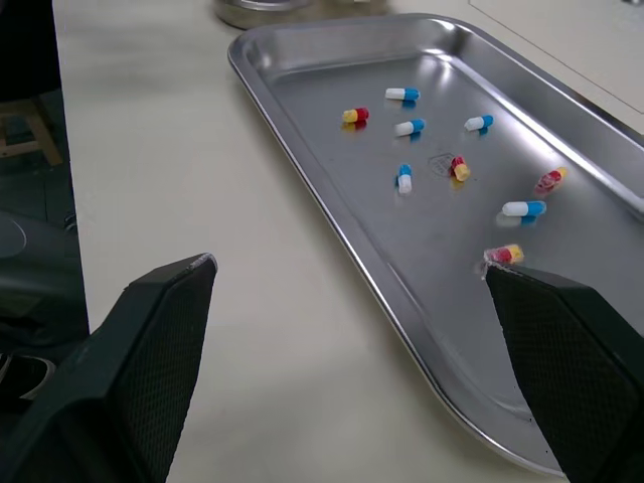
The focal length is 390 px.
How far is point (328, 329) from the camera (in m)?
0.16
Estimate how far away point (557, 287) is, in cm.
7.5
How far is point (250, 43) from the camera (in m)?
0.26
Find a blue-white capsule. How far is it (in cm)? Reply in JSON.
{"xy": [515, 208], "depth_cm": 20.9}
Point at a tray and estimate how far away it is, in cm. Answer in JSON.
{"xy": [417, 246], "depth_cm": 19.3}
